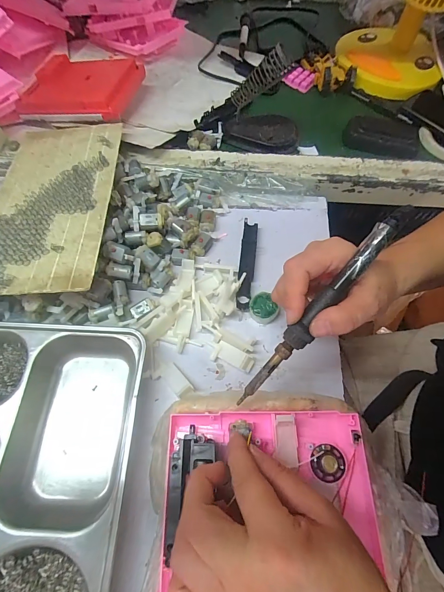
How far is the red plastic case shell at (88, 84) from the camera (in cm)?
46.1
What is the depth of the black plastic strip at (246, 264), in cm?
37.5
